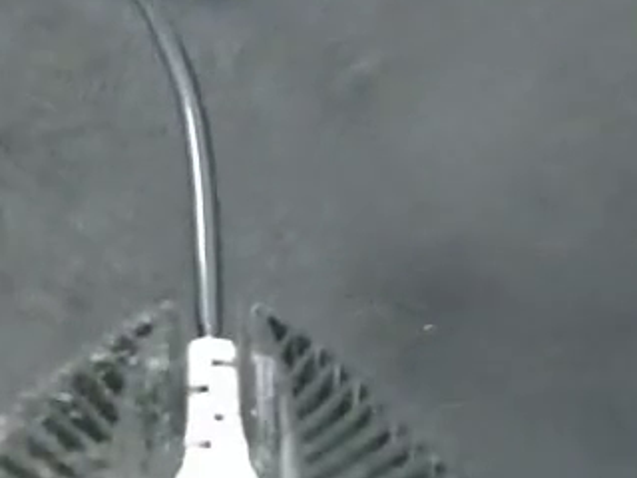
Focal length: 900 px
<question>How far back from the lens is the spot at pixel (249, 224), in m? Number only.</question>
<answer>0.206</answer>
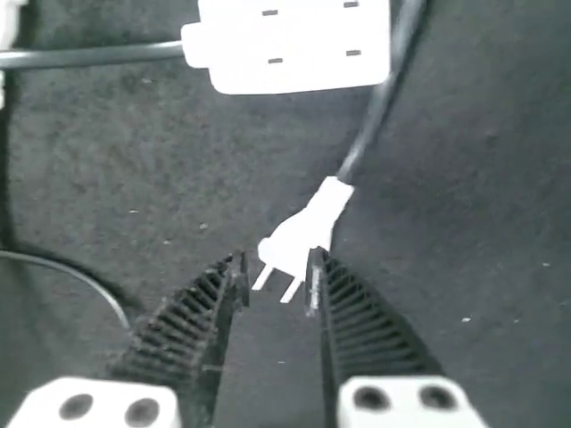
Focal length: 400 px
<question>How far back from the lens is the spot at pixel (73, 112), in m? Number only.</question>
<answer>0.138</answer>
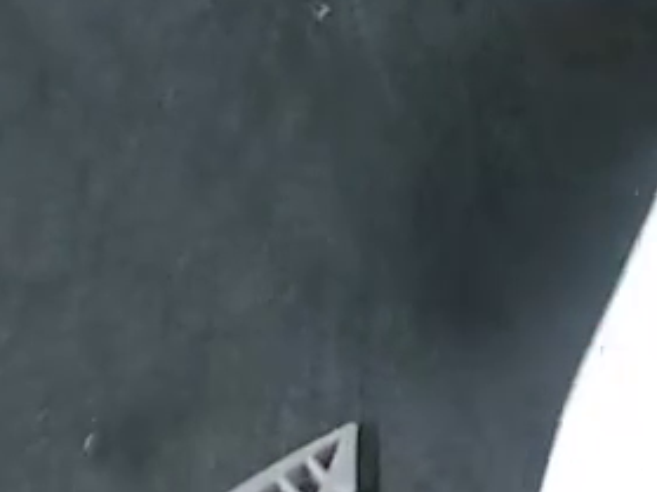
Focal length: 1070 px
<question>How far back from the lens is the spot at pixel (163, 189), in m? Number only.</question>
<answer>0.148</answer>
